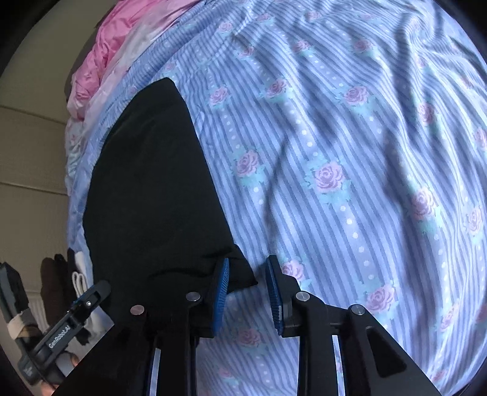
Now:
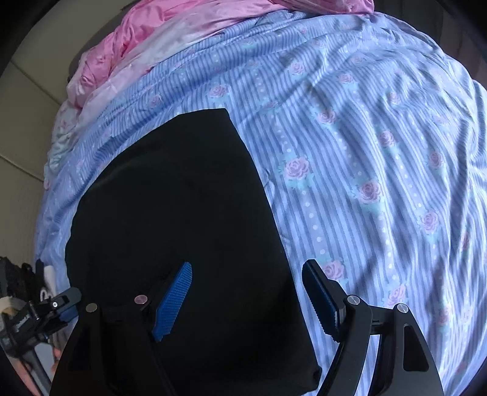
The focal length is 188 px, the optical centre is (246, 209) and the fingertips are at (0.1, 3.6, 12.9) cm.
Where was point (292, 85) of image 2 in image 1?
[223, 41]
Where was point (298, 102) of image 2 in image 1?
[225, 51]
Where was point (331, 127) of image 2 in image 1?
[249, 58]
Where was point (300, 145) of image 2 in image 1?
[222, 79]
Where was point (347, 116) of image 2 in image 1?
[262, 44]
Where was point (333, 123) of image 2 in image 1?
[252, 54]
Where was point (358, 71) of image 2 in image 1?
[276, 8]
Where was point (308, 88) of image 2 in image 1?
[232, 38]
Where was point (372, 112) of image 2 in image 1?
[287, 32]
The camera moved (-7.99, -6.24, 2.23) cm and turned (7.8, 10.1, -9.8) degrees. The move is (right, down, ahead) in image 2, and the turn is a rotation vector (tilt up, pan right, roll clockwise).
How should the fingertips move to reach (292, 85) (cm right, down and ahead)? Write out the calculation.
Match in image 1: (223, 41)
Lens distortion: too large to triangulate
Depth by eye: about 17.1 cm
Right of the camera: about 5.1 cm
Down from the camera: about -13.9 cm
From the fingertips = (right, down, depth) - fingertips = (5.1, -13.9, 17.1) - (0.1, 3.6, 12.9) = (5.0, -17.5, 4.2) cm
Would closing now pinch that exact spot? no
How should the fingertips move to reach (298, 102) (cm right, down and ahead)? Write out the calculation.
Match in image 1: (225, 51)
Lens distortion: too large to triangulate
Depth by eye: about 16.6 cm
Right of the camera: about 5.4 cm
Down from the camera: about -11.0 cm
From the fingertips = (right, down, depth) - fingertips = (5.4, -11.0, 16.6) - (0.1, 3.6, 12.9) = (5.3, -14.6, 3.7) cm
Would closing now pinch that exact spot? no
